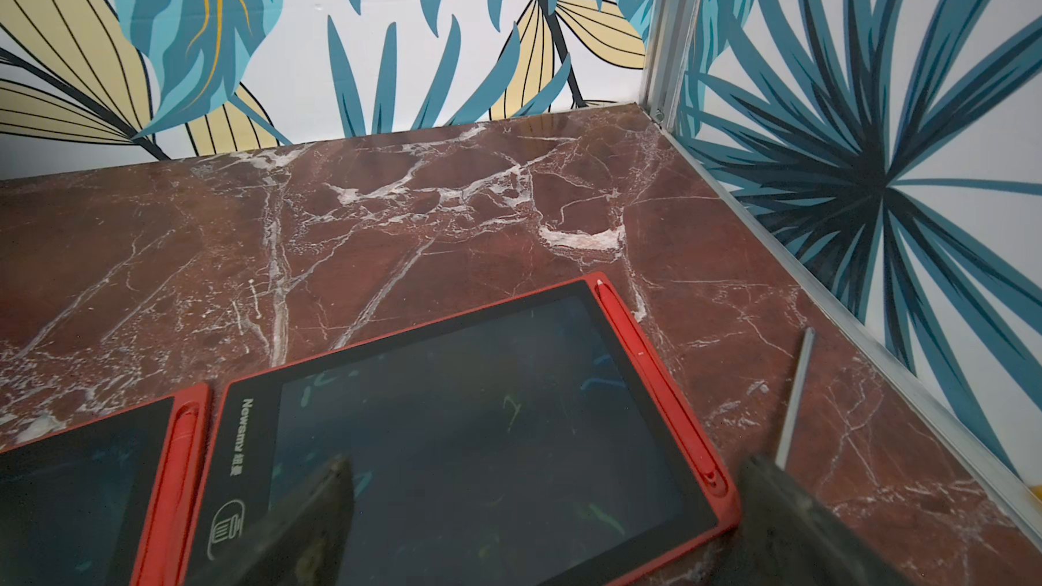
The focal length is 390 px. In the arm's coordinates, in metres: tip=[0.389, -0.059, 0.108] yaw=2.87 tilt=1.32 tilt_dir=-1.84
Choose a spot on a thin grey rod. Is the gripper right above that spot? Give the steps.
Thin grey rod: pixel (795, 396)
Going straight down, the gripper lands at: (546, 573)
Error right in the image: about 0.128 m
Error up in the image: about 0.068 m
Image right, in the arm's axes = (cos(yaw), sin(yaw)) = (cos(2.87), sin(2.87)) = (-0.963, 0.268)
Image up, in the arm's axes = (-sin(yaw), cos(yaw)) = (-0.268, -0.963)
Move = error right * image right + error up * image up = 0.128 * (-0.963, 0.268) + 0.068 * (-0.268, -0.963) = (-0.141, -0.031) m
Target = tip + move = (0.389, -0.059) + (-0.141, -0.031) = (0.248, -0.090) m
Length of the move = sqrt((-0.141)^2 + (-0.031)^2) = 0.144 m
Lined up (within 0.02 m)? 0.144 >= 0.02, so no
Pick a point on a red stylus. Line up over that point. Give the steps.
Red stylus: pixel (180, 450)
Going straight down, the gripper lands at: (546, 573)
Error right in the image: about -0.174 m
Error up in the image: about 0.042 m
Image right, in the arm's axes = (cos(yaw), sin(yaw)) = (cos(2.87), sin(2.87)) = (-0.963, 0.268)
Image up, in the arm's axes = (-sin(yaw), cos(yaw)) = (-0.268, -0.963)
Move = error right * image right + error up * image up = -0.174 * (-0.963, 0.268) + 0.042 * (-0.268, -0.963) = (0.156, -0.087) m
Target = tip + move = (0.389, -0.059) + (0.156, -0.087) = (0.545, -0.146) m
Length of the move = sqrt(0.156^2 + (-0.087)^2) = 0.179 m
Lined up to begin with (within 0.02 m)? 0.179 >= 0.02, so no
